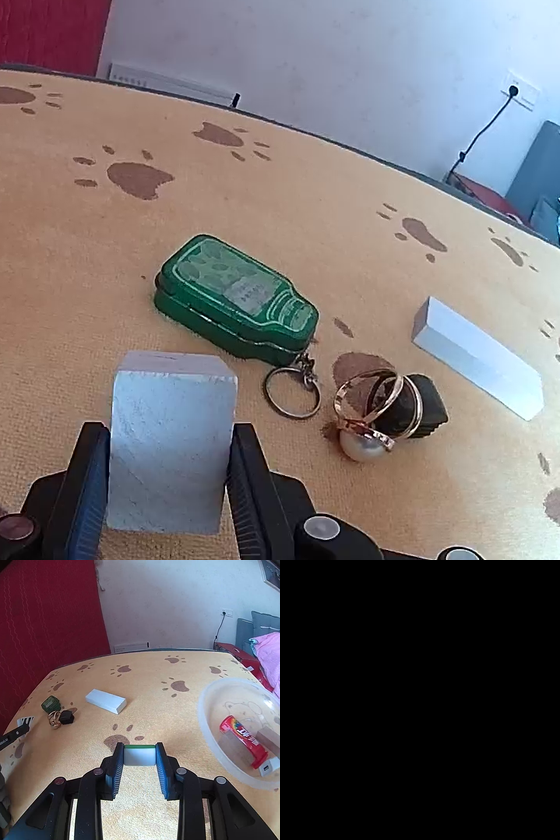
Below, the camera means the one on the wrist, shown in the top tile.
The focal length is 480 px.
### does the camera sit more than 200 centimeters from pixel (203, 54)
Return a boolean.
False

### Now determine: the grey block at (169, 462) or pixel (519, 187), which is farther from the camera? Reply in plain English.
That's pixel (519, 187).

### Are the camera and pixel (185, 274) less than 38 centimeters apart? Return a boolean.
True

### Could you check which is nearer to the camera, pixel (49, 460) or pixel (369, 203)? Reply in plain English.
Pixel (49, 460) is the nearer one.

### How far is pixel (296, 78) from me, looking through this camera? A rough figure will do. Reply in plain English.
Somewhere near 145 centimeters.

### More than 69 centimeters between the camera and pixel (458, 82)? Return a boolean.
True

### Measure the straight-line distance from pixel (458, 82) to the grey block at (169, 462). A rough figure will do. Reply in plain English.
I'd say 171 centimeters.

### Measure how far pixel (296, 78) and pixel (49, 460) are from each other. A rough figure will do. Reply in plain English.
approx 150 centimeters

